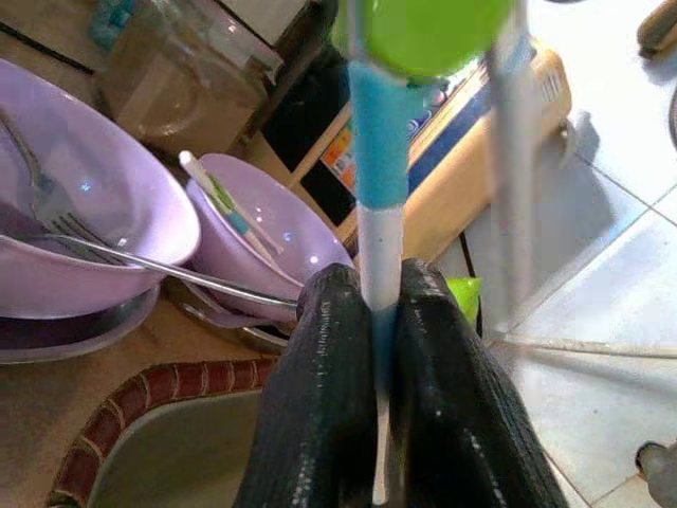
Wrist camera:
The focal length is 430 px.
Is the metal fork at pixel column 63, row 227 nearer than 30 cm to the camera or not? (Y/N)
Y
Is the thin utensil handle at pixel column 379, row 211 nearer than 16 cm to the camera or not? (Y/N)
Y
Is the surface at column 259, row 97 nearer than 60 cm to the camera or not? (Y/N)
Y
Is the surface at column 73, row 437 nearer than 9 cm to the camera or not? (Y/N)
N
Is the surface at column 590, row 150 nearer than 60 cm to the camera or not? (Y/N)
Y
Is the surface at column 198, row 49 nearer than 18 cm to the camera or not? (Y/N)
N
